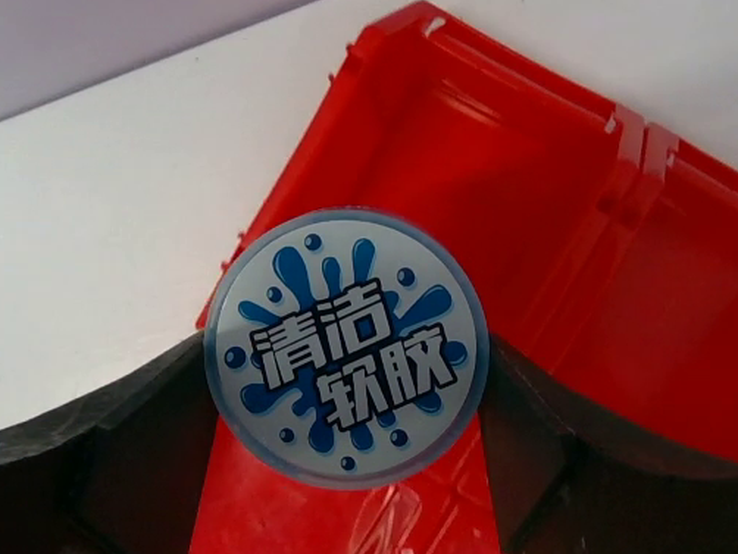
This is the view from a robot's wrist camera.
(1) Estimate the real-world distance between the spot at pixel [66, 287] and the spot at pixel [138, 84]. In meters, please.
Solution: 0.119m
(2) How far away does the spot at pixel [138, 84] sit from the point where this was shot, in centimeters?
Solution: 31.7cm
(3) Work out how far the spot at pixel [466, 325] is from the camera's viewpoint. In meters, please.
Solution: 0.123m
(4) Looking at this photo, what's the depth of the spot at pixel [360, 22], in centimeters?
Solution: 30.5cm
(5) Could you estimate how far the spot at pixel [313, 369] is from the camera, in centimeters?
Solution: 12.5cm
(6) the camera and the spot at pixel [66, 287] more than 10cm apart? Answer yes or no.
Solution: yes
